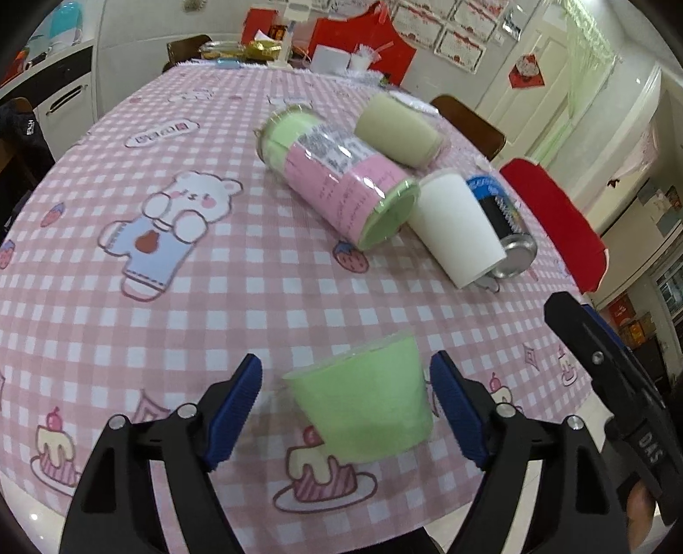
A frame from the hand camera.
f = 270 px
Input: Which is further into the scene, the spot at pixel x=446, y=451 or the spot at pixel x=502, y=162?
Output: the spot at pixel x=502, y=162
Input: What's the camera's distance to the spot at pixel x=429, y=158?
Output: 311 mm
Input: Which has more distance from the camera: the spot at pixel x=437, y=263 or the tablecloth seen at x=264, y=290?
Output: the spot at pixel x=437, y=263
Input: How far does the camera sit from the spot at pixel x=296, y=288?
Output: 169 mm
Input: What depth does the camera see the spot at pixel x=412, y=297 at?
Output: 198 mm
Input: Can you measure the tablecloth seen at x=264, y=290 to the spot at pixel x=437, y=263?
Output: 154 mm
